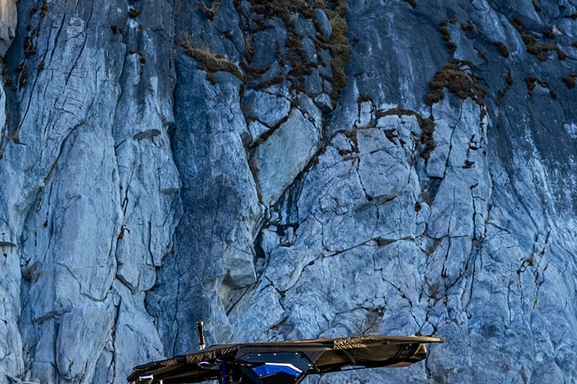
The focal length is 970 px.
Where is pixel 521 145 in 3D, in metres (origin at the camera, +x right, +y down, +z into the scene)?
(6.53, -1.25, 29.79)

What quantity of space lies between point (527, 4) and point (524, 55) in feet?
8.78

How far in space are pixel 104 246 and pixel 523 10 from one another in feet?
57.0

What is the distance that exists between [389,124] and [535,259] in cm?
552

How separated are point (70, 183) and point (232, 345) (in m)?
14.4

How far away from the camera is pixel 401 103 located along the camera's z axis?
97.0 ft

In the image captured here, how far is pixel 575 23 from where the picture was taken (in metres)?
34.7

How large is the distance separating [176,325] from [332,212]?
524 centimetres

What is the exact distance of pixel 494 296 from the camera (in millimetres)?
25300

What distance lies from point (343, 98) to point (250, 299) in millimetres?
7254

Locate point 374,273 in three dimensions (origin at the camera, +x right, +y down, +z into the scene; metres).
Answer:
(2.16, 2.12, 25.66)

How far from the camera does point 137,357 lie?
2305 centimetres

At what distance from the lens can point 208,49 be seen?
1154 inches

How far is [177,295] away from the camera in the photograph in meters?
25.1

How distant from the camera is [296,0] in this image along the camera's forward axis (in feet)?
104

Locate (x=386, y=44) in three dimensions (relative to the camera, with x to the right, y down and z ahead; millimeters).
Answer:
(2855, -4399, 31187)

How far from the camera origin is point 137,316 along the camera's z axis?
78.2ft

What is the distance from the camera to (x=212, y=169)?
87.3 feet
